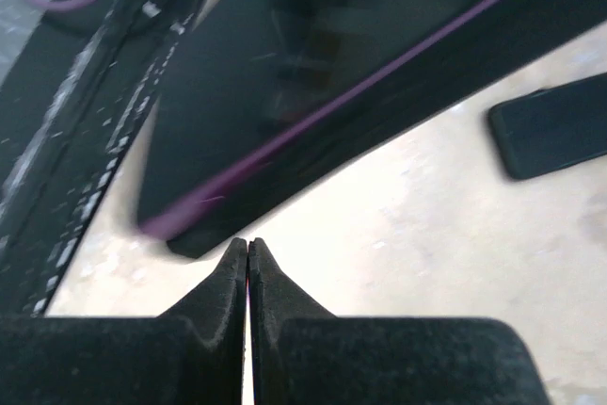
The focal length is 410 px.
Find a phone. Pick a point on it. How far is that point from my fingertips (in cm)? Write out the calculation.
Where the fingertips would meet: at (247, 246), depth ~ 15.0 cm
Phone: at (569, 122), depth ~ 37.7 cm
Ahead = object depth - fingertip depth = 37.7 - 15.0 = 22.7 cm
Right of the fingertips ~ 29.8 cm
Down from the fingertips ~ -9.1 cm
Straight-line distance = sqrt(ahead**2 + right**2 + down**2) = sqrt(22.7**2 + 29.8**2 + (-9.1)**2) = 38.6 cm
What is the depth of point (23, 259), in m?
0.32
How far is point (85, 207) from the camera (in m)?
0.33
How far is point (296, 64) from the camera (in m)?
0.07
